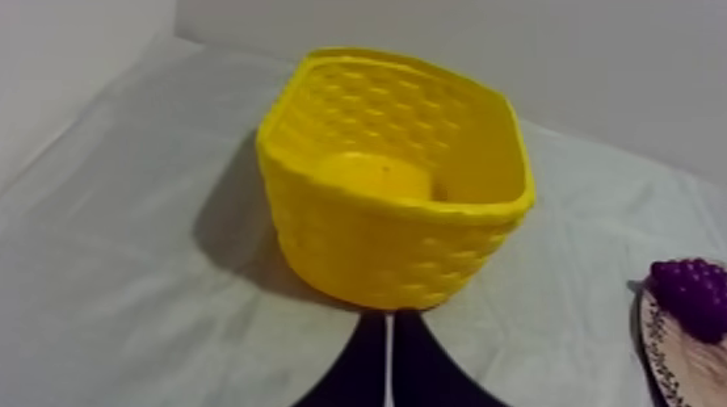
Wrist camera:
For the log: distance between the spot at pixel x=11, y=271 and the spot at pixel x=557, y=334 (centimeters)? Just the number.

43.9

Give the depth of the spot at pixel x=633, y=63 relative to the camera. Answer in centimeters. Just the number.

62.3

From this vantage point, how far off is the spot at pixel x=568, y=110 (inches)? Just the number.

26.6

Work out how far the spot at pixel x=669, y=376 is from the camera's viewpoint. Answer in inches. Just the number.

13.7

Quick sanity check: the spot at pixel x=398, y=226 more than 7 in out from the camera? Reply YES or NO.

YES

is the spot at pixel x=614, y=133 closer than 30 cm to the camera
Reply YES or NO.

NO

